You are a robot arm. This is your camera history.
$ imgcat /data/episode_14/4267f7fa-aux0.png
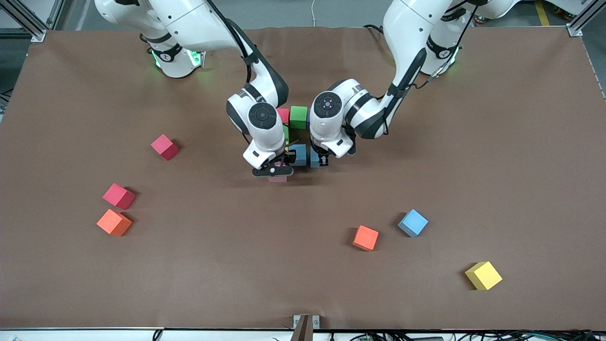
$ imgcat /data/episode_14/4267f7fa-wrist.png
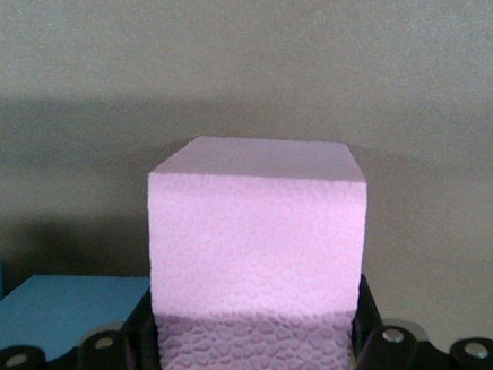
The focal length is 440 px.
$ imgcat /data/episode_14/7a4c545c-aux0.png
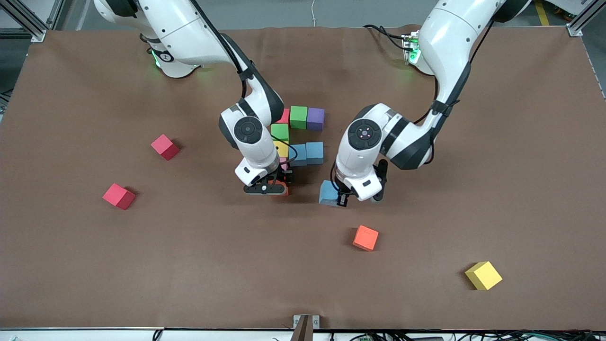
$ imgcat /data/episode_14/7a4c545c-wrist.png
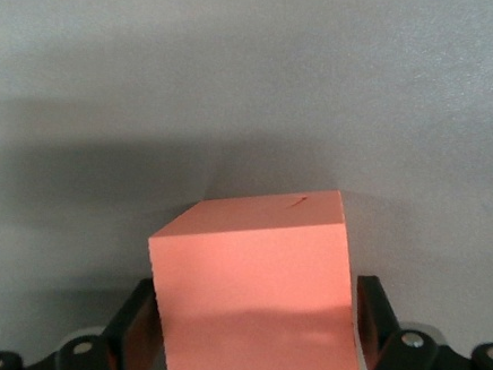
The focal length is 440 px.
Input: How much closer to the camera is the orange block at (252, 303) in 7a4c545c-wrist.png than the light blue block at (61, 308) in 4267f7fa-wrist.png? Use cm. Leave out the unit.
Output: 2.8
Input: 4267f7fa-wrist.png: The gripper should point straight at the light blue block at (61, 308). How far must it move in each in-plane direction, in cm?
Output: left by 7.4, then down by 0.5
